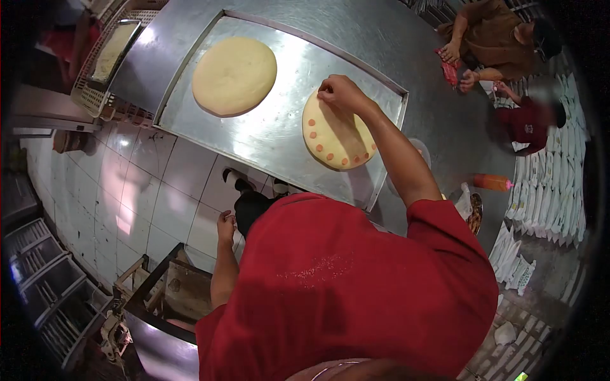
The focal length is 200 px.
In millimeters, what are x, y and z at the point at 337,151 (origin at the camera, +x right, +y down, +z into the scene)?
(102, -91, 516)

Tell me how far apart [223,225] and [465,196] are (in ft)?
2.94

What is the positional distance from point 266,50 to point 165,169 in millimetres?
1252

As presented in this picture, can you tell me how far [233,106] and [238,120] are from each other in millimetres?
43

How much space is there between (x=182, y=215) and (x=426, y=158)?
158.3 cm

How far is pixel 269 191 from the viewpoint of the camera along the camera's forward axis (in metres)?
1.37

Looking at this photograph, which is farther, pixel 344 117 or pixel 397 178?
pixel 344 117

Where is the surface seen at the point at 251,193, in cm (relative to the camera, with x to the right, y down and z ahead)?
(-22.5, 3.8, 90.1)

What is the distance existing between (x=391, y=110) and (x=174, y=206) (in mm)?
1536

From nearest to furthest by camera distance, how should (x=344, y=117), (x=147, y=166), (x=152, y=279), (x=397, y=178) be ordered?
(x=397, y=178) < (x=344, y=117) < (x=152, y=279) < (x=147, y=166)

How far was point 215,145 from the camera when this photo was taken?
48.7 centimetres

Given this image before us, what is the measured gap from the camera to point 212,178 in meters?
1.30

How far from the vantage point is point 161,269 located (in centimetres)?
96.8

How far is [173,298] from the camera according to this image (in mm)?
1075

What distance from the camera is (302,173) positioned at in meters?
0.54

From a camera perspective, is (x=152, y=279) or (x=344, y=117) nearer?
(x=344, y=117)

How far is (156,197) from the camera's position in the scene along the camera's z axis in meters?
1.28

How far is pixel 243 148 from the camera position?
50.6 cm

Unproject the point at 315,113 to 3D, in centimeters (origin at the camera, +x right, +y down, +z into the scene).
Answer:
(4.2, -19.1, 49.4)

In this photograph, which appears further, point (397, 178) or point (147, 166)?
point (147, 166)

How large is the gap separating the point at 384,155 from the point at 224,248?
50.3 centimetres

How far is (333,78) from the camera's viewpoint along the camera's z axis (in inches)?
16.39

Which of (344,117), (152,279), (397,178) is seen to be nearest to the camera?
(397,178)
